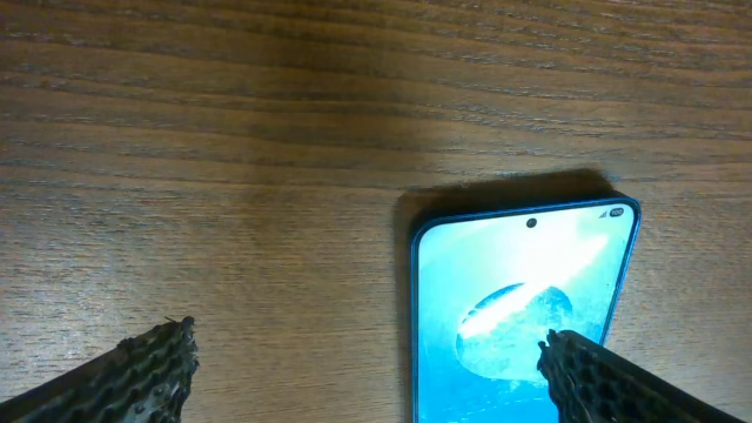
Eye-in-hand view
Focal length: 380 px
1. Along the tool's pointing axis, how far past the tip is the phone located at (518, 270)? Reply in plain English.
For the fingertips to be even with the phone located at (518, 270), the arm must advance 3.3 cm.
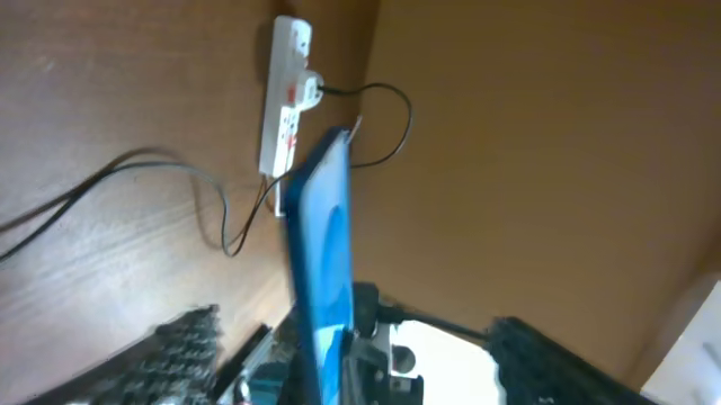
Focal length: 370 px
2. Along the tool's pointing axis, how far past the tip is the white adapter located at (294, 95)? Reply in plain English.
For the fingertips to be even with the white adapter located at (294, 95), the arm must advance 38.9 cm.
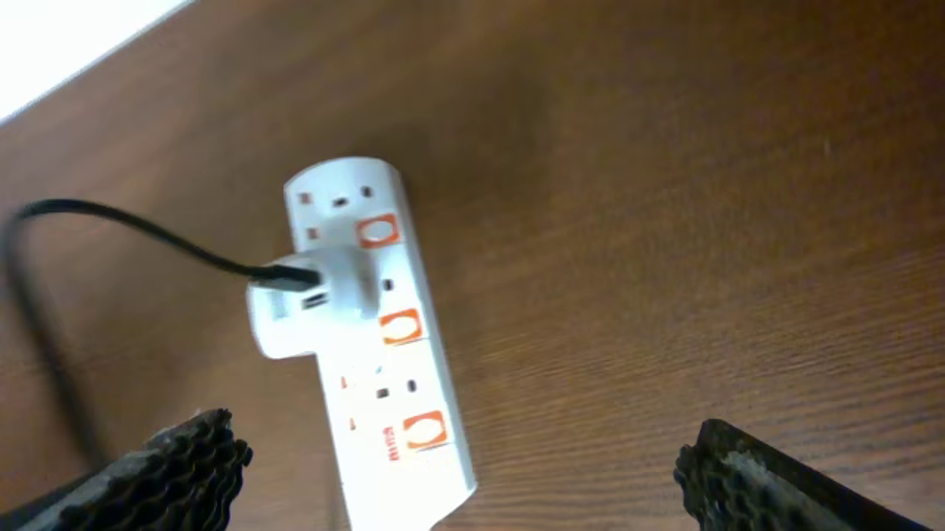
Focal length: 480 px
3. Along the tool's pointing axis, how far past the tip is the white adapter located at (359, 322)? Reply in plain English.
For the fingertips to be even with the white adapter located at (359, 322), the arm must advance 12.7 cm.
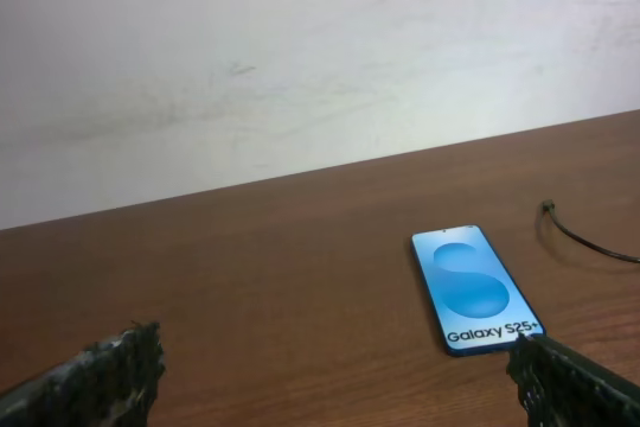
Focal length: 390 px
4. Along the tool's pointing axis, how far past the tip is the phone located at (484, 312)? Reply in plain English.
For the fingertips to be even with the phone located at (484, 312), the arm must advance 17.3 cm.
